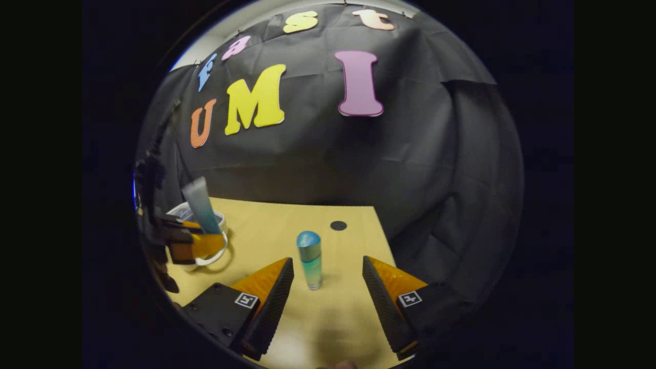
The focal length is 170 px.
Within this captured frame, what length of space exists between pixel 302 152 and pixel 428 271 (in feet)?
3.336

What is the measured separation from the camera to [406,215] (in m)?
0.679

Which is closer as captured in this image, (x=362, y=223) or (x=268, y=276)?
(x=268, y=276)

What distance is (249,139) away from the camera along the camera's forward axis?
613 mm

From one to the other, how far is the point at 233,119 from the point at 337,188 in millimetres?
619

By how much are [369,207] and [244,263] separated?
527 mm

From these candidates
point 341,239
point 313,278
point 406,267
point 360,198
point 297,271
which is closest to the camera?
point 313,278

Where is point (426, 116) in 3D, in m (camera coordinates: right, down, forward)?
(0.390, -0.329, 0.518)

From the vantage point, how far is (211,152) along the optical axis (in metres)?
0.681

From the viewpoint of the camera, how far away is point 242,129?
0.609 metres

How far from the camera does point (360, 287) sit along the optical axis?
293 mm

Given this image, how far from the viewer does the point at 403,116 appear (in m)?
0.525

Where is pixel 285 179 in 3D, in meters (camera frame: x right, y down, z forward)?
(-0.193, -0.038, 0.660)

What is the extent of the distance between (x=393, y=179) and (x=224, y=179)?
2.695 feet

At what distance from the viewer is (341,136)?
22.41 inches

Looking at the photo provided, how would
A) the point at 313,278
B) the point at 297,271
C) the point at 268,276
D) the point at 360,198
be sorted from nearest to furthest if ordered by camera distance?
the point at 268,276
the point at 313,278
the point at 297,271
the point at 360,198

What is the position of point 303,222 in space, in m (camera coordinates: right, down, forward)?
(-0.103, 0.145, 0.566)

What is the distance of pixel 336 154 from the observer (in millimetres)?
600

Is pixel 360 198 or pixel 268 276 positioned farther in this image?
pixel 360 198

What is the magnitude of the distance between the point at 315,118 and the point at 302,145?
5.12 inches

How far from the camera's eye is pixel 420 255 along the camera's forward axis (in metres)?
0.801

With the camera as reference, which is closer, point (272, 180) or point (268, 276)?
point (268, 276)

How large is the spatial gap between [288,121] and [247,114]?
0.223 m
